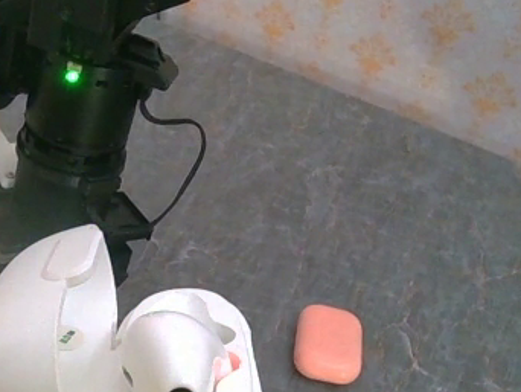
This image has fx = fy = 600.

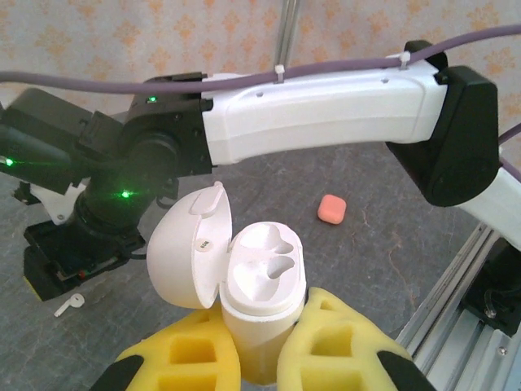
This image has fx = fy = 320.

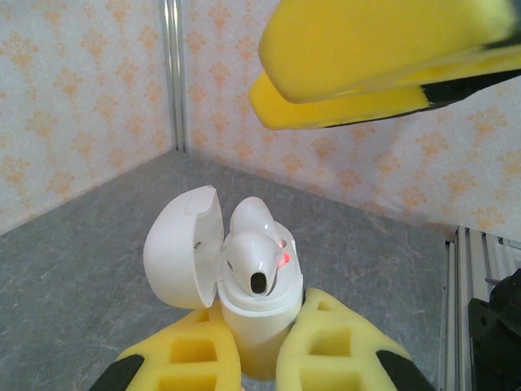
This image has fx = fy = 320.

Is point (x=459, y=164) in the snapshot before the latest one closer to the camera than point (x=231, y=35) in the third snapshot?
Yes.
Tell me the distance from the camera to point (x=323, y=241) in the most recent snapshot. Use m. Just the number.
0.598
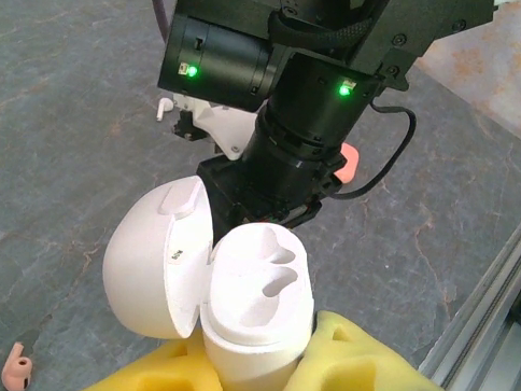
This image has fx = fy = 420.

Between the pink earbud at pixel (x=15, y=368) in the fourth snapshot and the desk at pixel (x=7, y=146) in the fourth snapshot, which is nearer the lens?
pink earbud
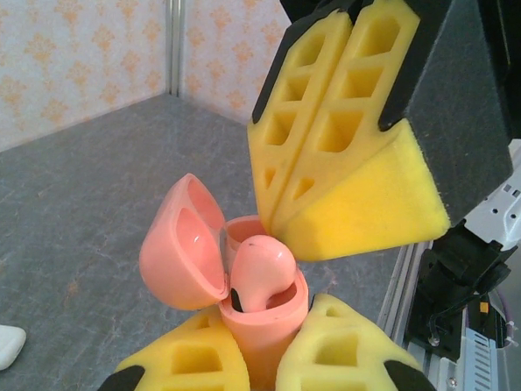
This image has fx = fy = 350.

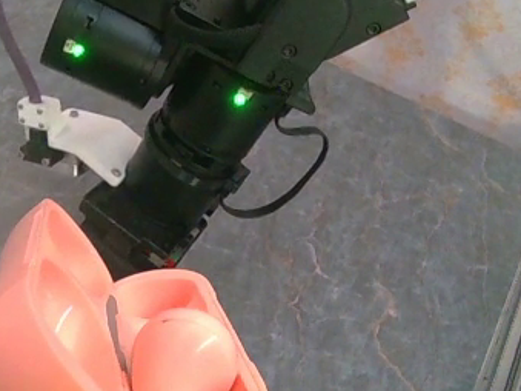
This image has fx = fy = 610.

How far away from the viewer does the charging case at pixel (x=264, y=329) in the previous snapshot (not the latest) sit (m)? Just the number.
0.072
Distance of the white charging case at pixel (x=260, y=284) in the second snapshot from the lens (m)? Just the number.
0.079
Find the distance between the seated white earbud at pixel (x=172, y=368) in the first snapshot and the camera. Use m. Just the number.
0.068
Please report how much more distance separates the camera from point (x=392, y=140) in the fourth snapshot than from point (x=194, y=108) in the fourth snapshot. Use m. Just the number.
0.246
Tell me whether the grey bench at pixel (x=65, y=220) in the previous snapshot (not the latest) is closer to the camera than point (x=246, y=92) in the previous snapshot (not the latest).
Yes.
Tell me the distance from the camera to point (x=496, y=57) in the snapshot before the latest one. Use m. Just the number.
0.086
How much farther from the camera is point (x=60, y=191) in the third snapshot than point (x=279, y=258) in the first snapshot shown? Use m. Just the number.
0.158
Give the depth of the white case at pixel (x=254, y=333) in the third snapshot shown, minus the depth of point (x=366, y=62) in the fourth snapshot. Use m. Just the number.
-0.131
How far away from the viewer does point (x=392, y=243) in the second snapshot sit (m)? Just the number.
0.534
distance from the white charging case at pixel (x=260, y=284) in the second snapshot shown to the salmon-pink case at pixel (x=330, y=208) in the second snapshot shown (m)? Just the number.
0.490
